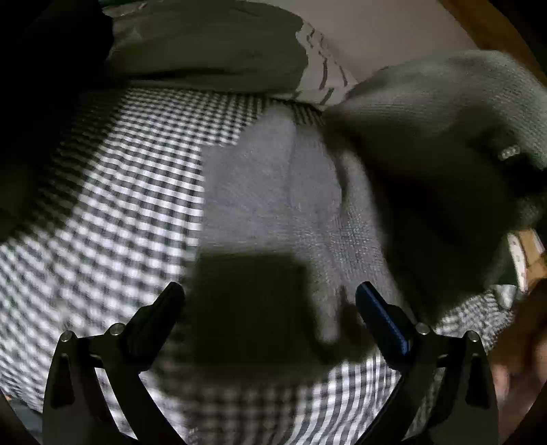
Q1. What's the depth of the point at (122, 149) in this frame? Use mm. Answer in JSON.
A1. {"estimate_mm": 185}

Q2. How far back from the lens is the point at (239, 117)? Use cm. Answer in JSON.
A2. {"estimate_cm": 29}

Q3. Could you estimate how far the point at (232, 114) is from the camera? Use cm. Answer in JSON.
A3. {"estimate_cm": 28}

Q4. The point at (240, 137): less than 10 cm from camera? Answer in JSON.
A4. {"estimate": false}

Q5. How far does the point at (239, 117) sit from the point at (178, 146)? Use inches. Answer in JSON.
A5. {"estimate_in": 5}

